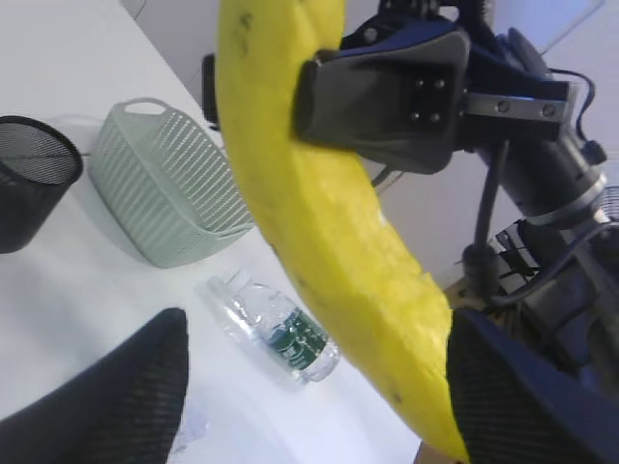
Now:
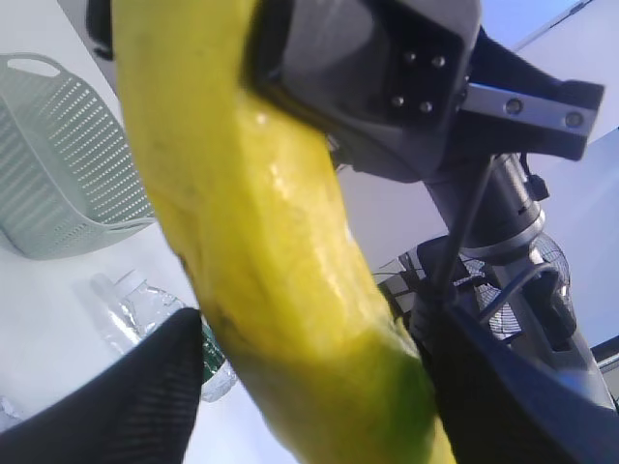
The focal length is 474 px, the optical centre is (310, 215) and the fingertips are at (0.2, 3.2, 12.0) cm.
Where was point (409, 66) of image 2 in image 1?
[419, 90]
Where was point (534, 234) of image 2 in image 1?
[595, 196]
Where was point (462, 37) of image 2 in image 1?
[453, 65]
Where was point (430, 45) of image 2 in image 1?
[429, 74]
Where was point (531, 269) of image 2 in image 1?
[593, 228]
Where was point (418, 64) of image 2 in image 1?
[424, 88]
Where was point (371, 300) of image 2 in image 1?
[401, 261]
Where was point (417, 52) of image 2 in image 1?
[423, 79]
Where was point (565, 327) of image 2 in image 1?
out of view
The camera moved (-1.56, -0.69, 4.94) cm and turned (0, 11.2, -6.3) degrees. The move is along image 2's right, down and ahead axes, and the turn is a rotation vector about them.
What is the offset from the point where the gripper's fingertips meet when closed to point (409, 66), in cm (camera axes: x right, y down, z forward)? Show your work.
Same point in image 1: (419, 90)
Lens distortion: small
Without the rotation = (419, 90) rotated by (0, -11.2, 6.3) degrees = (337, 101)
Disparity in x = 337 - 409 = -72 px
Pixels from centre = 337 - 310 = 27 px
Depth = (focal length * move right - pixels from centre * move ahead) / disparity = (474 * (-1.56) - 27 * 4.94) / (-72) = (-739.44 - 133.38) / (-72) = -872.82 / (-72) = 12.1 cm
Right of the camera = (x - centre x) * depth / focal length = (409 - 310) * 12.1 / 474 = 2.5 cm
Down from the camera = (y - centre y) * depth / focal length = (66 - 215) * 12.1 / 474 = -3.8 cm
From the fingertips = (right, down, depth) - fingertips = (2.5, -3.8, 12.1) - (0.2, 3.2, 12.0) = (2.3, -7.0, 0.1) cm
If I closed now, would that point be between the fingertips? no
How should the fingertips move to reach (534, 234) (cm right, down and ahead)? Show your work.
Same point in image 1: (595, 196)
Lens distortion: small
Without the rotation = (595, 196) rotated by (0, -11.2, 6.3) degrees = (481, 221)
Disparity in x = 481 - 534 = -53 px
Pixels from centre = 481 - 310 = 171 px
Depth = (focal length * move right - pixels from centre * move ahead) / disparity = (474 * (-1.56) - 171 * 4.94) / (-53) = (-739.44 - 844.74) / (-53) = -1584.18 / (-53) = 29.9 cm
Right of the camera: about 13.9 cm
Down from the camera: about 1.2 cm
From the fingertips = (right, down, depth) - fingertips = (13.9, 1.2, 29.9) - (0.2, 3.2, 12.0) = (13.7, -2.0, 17.9) cm
If I closed now, would that point be between the fingertips? no
